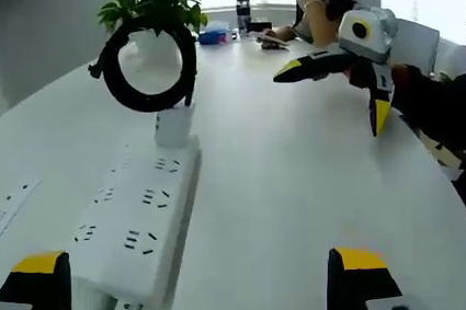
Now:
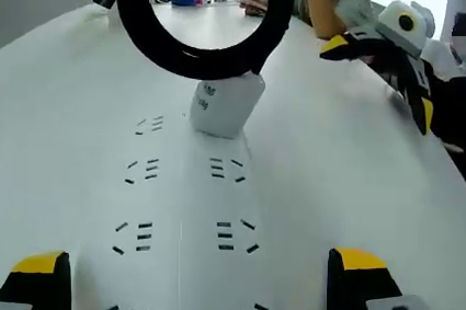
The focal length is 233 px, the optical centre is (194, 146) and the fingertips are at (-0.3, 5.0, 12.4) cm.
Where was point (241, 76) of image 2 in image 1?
[175, 108]
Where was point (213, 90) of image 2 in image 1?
[159, 118]
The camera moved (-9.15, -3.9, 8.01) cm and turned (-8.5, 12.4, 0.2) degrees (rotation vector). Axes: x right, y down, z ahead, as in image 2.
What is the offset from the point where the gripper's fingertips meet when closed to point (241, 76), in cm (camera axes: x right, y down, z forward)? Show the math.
In image 1: (175, 108)
Lens distortion: small
Corrected for the turn = (175, 108) rotated by (8.5, -12.4, -0.2) degrees = (120, 69)
Shift in x = 120 - 241 = -121 px
Pixels from centre = 120 - 194 = -74 px
Depth = (focal length × move right - pixels from centre × move ahead) / shift = (233 × (-9.15) - (-74) × 8.01) / (-121) = (-2131.95 - (-592.74)) / (-121) = -1539.21 / (-121) = 12.7 cm
Right of the camera ≈ 2.7 cm
Down from the camera ≈ -4.0 cm
Offset = (right, down, depth) - fingertips = (2.7, -4.0, 12.7) - (-0.3, 5.0, 12.4) = (3.0, -9.0, 0.3) cm
Would closing now pinch that exact spot? no
